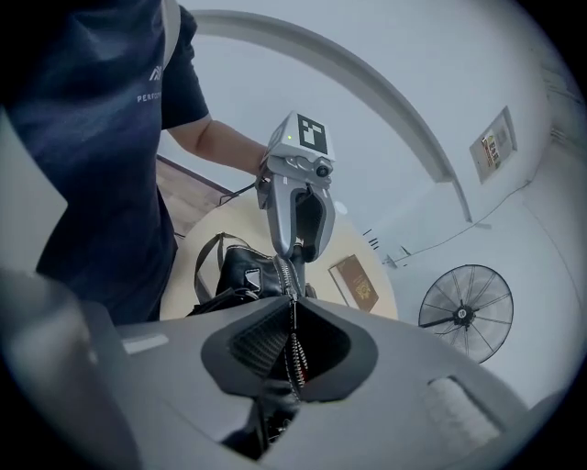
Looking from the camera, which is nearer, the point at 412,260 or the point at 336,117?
the point at 336,117

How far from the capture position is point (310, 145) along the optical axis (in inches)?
6.60

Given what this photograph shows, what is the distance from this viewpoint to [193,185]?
1.243 metres

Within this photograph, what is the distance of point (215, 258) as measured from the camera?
337mm

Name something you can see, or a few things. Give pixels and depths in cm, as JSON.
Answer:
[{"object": "zipper", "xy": [286, 274], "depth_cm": 13.5}]

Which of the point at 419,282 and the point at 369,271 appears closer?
the point at 369,271

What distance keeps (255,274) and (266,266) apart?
0.53 inches

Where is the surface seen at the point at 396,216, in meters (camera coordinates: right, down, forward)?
(0.968, -0.123, 1.133)

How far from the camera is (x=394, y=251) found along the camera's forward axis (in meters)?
1.362

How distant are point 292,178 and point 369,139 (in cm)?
96.5

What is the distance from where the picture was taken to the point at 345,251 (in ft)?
2.062

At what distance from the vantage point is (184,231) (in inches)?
39.17

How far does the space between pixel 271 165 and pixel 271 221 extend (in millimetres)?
74

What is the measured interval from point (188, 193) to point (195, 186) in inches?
4.71

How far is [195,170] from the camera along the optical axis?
1.220m

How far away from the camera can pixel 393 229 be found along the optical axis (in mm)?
1220

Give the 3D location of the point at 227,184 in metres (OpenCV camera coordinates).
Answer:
(-0.681, -0.461, 1.296)

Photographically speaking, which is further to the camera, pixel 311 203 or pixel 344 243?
pixel 344 243
